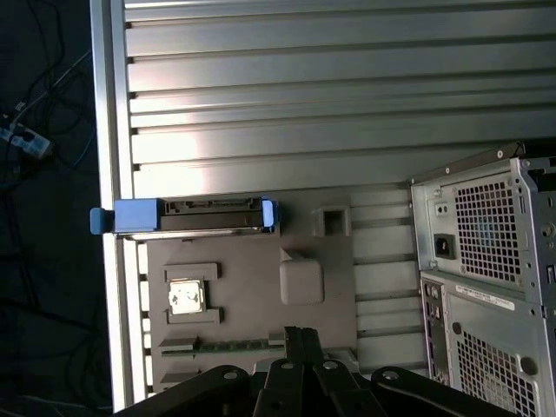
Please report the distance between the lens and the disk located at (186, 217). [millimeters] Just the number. 218
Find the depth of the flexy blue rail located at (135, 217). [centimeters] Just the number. 21.2
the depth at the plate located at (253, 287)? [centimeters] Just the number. 36.3
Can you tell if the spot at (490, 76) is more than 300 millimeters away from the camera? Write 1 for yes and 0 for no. 1
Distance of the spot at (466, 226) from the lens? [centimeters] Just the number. 29.9
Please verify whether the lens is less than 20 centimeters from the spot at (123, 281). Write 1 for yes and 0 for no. 0
